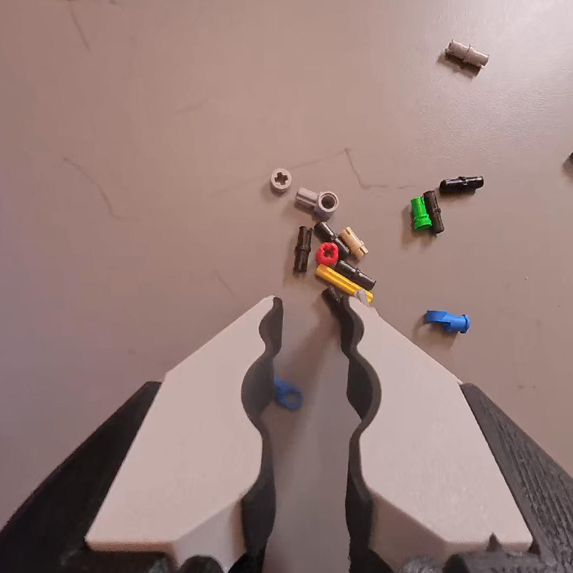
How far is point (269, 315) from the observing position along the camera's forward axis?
0.396 feet

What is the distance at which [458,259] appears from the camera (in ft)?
0.545

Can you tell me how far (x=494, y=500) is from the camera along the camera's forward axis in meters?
0.064

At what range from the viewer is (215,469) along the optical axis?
7.2cm

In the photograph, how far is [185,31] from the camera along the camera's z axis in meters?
0.169

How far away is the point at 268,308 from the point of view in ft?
0.407

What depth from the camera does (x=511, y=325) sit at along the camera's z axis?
0.164 metres

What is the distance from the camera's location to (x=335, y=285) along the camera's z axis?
0.515 ft

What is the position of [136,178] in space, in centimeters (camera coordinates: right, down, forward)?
(-5.2, -3.6, 16.1)

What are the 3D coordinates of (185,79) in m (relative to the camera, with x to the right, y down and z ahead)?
(-0.035, -0.072, 0.167)

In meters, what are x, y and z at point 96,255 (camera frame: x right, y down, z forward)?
(-0.065, -0.009, 0.156)

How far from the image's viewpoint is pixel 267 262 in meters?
0.160
